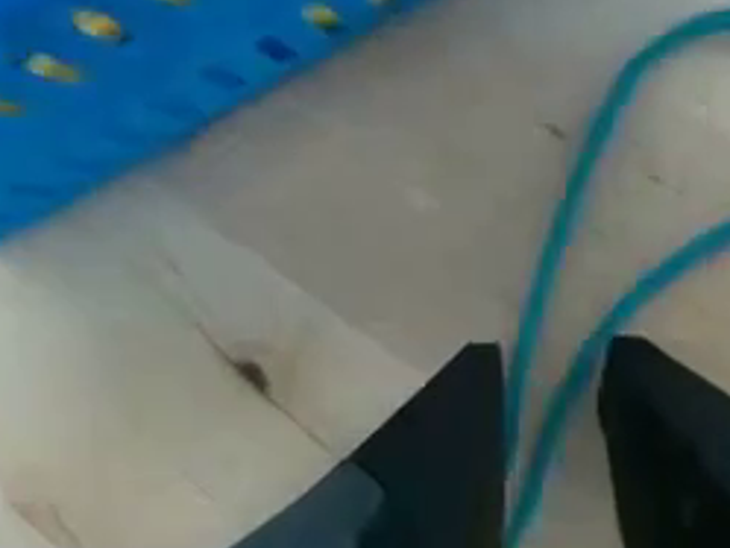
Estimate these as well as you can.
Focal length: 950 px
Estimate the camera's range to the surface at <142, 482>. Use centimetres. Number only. 11.2
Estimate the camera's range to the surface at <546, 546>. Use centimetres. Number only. 9.8
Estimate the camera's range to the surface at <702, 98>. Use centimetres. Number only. 9.5
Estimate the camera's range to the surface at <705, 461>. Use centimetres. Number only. 7.3
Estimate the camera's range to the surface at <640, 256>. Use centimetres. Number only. 9.6
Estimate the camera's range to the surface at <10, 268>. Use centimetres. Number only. 11.9
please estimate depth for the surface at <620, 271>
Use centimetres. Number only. 9.7
